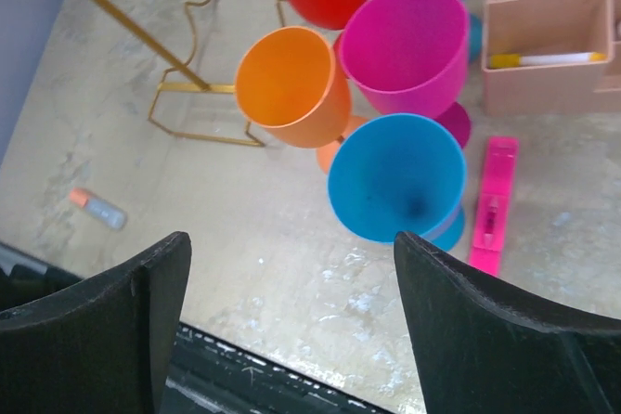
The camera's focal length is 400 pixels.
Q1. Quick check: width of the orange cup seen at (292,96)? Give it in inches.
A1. Best guess: 3.2 inches.

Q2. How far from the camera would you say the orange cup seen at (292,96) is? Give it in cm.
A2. It's about 36.0 centimeters away.

